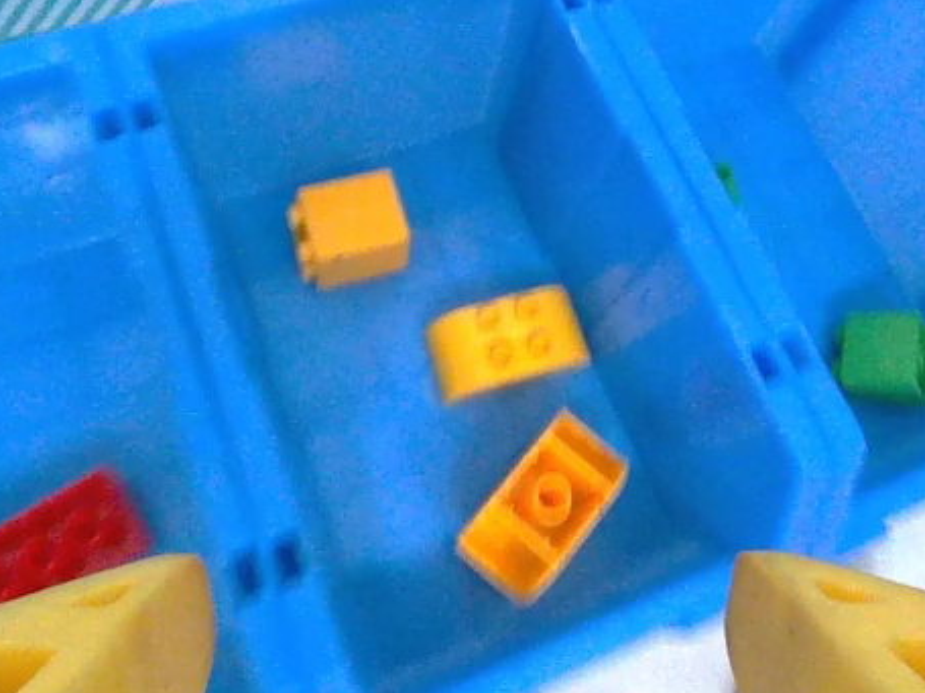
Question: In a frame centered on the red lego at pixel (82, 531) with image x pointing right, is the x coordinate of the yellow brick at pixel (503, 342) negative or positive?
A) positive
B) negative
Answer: A)

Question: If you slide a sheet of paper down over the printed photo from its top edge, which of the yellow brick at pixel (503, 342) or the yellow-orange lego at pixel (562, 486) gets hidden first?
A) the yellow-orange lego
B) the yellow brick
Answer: B)

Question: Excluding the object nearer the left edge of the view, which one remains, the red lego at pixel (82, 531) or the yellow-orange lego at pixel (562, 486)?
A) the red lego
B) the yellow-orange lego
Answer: B)

